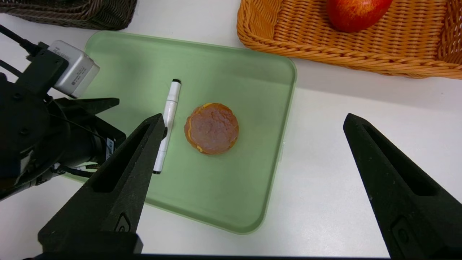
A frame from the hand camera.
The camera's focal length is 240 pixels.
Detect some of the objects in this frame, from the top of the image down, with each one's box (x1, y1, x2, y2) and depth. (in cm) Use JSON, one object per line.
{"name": "orange wicker basket", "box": [237, 0, 462, 79], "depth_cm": 32.1}
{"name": "green tray", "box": [83, 31, 296, 234], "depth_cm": 34.6}
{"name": "white marker pen", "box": [153, 79, 181, 174], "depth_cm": 37.4}
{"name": "round brown pastry", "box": [184, 103, 239, 155], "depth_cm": 30.9}

